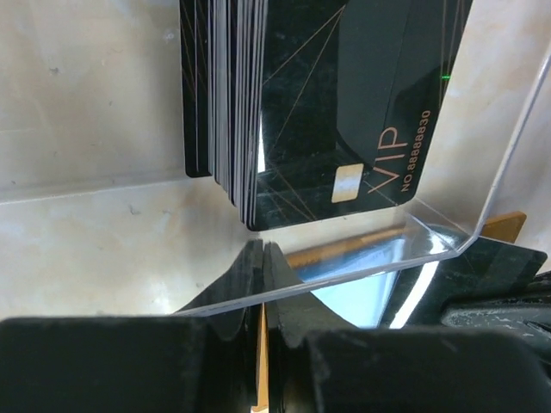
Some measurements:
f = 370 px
Which one's further back, the spot at pixel (516, 164) or the spot at pixel (307, 316)?
Answer: the spot at pixel (516, 164)
Which would the camera see as farther away: the spot at pixel (85, 213) or the spot at pixel (237, 154)?
Answer: the spot at pixel (85, 213)
Would you say the spot at pixel (63, 27) sits under 5.2 centimeters away from the camera? Yes or no?
Answer: no
Please report the distance between the lens and the spot at pixel (504, 25). (Unit: centimetres) No need to be exact.
Answer: 15 centimeters
Let me know whether the spot at pixel (17, 93) is farther from the camera than 4 centimeters. Yes or no?
Answer: yes
Work out how far the spot at pixel (237, 154) is from the spot at pixel (516, 164). (Unit: centimetres) No need to be exact.
Answer: 18 centimeters
Estimate the real-world distance between the spot at pixel (17, 93) and the spot at pixel (504, 25). (Unit: centimetres) No need to be exact.
Answer: 17 centimeters
